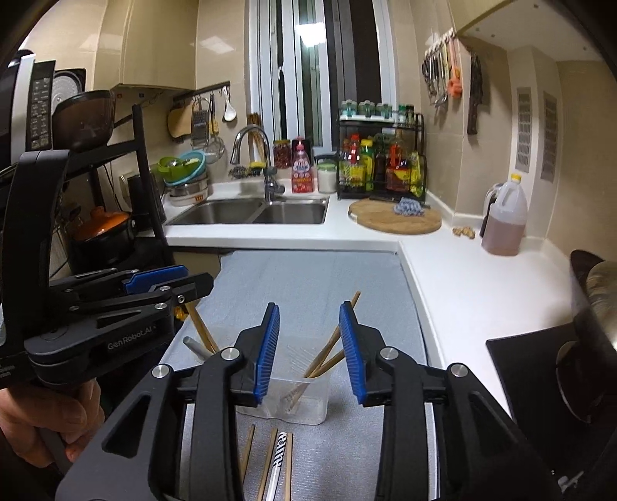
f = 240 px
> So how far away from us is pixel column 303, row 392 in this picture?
9.7 inches.
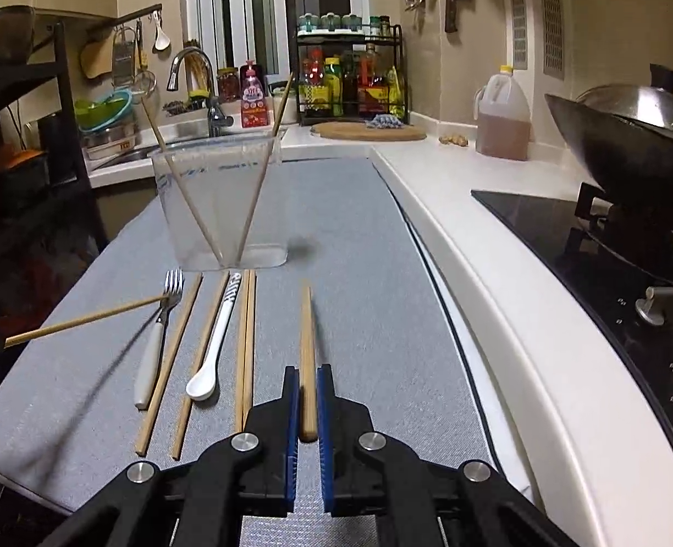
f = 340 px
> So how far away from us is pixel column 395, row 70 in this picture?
40.7 inches.
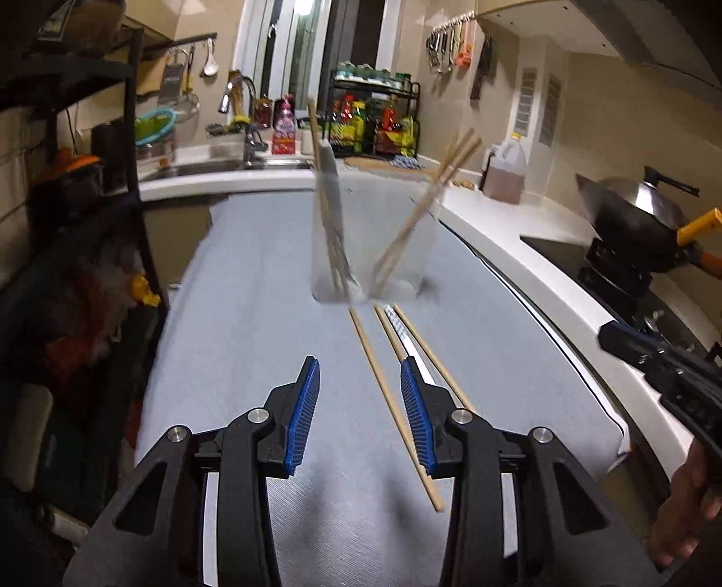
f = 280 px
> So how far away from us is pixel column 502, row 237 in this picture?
18.8 inches.
